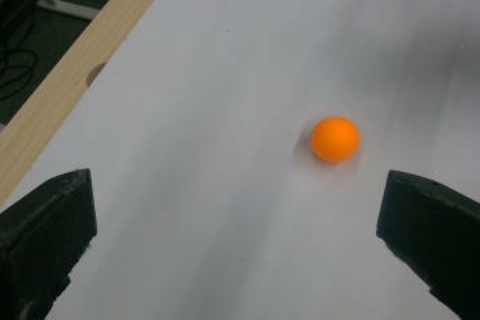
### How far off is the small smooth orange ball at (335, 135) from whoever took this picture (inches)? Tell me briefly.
The distance between the lens and the small smooth orange ball at (335, 135) is 9.4 in.

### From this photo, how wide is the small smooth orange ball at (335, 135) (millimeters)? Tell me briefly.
In reality, the small smooth orange ball at (335, 135) is 38 mm wide.

